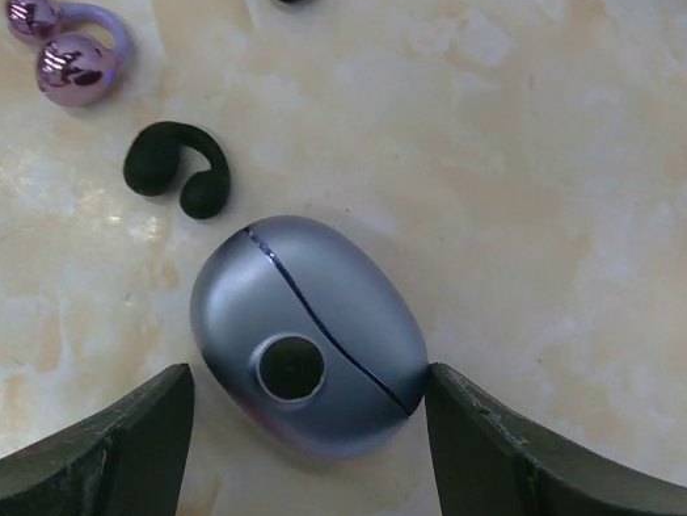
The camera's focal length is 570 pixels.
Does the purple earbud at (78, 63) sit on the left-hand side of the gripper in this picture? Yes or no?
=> yes
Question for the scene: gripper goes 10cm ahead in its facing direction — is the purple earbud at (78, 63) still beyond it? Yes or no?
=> no
